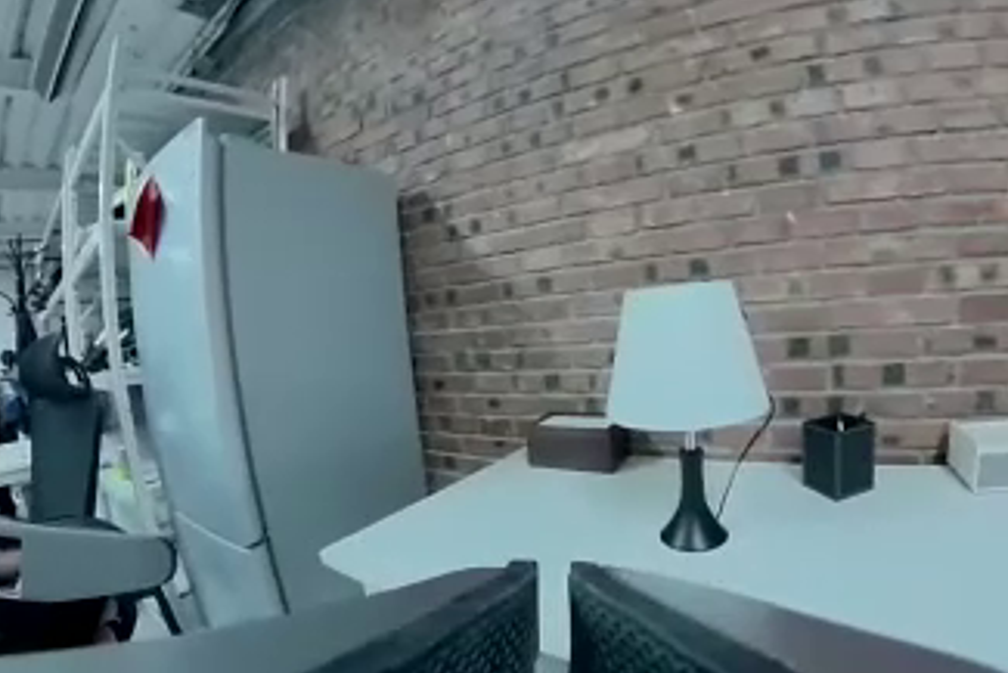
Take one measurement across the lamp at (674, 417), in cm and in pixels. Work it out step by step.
Real size ≈ 18.4 cm
Opposite edges: (609, 417), (758, 417)
Size in pixels = 758 - 609 = 149 px
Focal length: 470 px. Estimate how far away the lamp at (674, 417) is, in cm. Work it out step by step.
Distance from the camera = focal length · real size / size in pixels = 470 · 18.4 / 149 = 58.0 cm
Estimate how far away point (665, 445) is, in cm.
98.9
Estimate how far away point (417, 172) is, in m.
1.277
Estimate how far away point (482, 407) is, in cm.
123.5
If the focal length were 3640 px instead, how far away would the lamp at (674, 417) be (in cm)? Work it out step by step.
Distance from the camera = focal length · real size / size in pixels = 3640 · 18.4 / 149 = 449.5 cm
